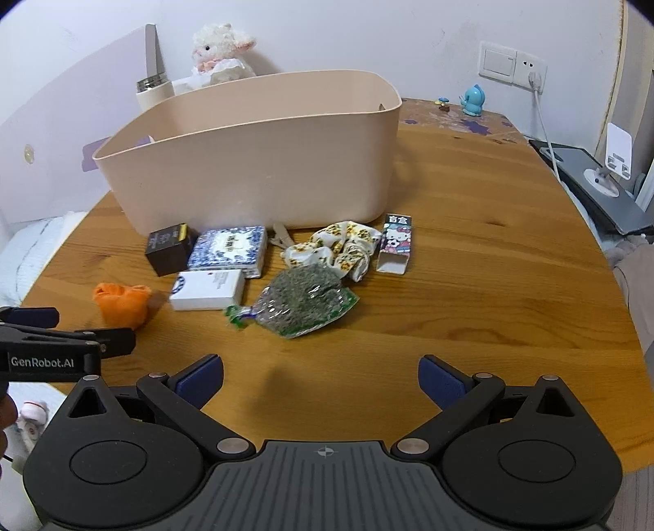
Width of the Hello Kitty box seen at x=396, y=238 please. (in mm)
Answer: 24 millimetres
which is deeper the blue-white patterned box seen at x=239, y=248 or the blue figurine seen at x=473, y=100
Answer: the blue figurine
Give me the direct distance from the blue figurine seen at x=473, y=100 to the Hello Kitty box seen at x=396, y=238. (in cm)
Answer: 50.2 centimetres
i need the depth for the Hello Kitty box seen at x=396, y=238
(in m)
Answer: 0.244 metres
